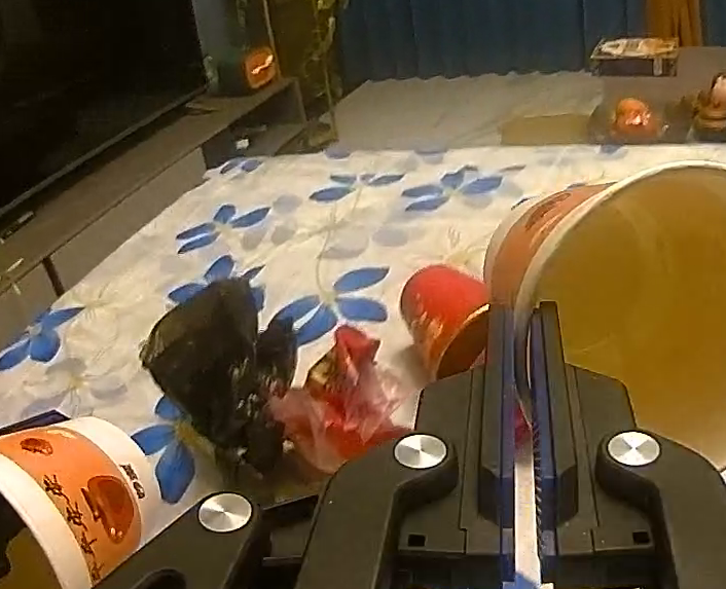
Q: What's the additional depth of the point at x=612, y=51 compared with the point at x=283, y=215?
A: 99.7 cm
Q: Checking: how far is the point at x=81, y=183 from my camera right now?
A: 173.0 cm
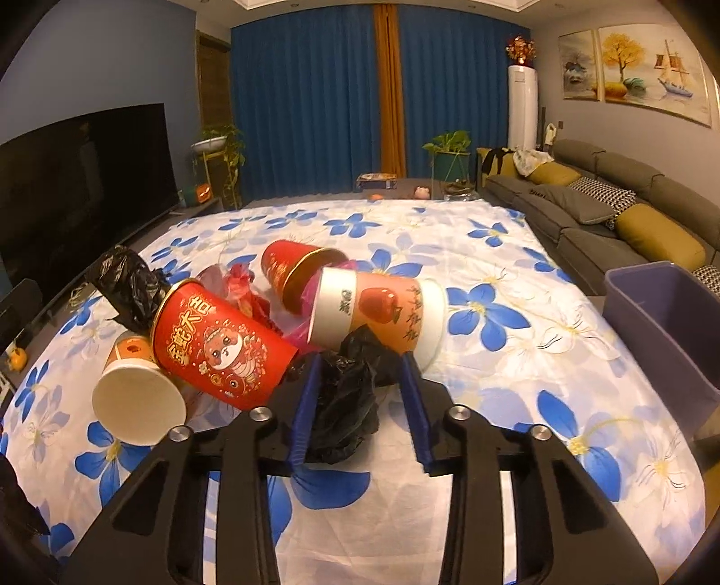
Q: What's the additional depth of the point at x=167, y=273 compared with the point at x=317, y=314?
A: 20.7 cm
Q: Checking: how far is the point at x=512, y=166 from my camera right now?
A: 215.8 cm
